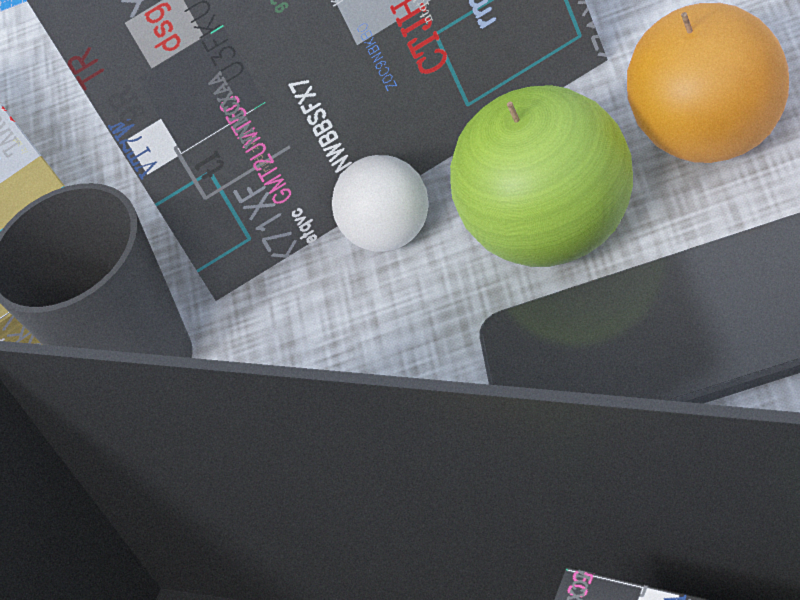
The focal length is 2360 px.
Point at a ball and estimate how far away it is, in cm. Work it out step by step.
Location: (380, 203)
Edge pixels: (346, 169), (413, 236)
Size in pixels = sqrt((413 - 346)**2 + (236 - 169)**2) = 95 px
Actual size ~ 4.2 cm
Distance = focal length * actual size / size in pixels = 2360 * 4.2 / 95 = 104.3 cm
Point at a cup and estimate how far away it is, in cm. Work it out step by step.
Location: (76, 258)
Edge pixels: (17, 319), (155, 259)
Size in pixels = sqrt((155 - 17)**2 + (319 - 259)**2) = 150 px
Actual size ~ 6.4 cm
Distance = focal length * actual size / size in pixels = 2360 * 6.4 / 150 = 100.7 cm
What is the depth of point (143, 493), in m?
0.908
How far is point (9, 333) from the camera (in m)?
1.066
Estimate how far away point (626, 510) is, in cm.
79.3
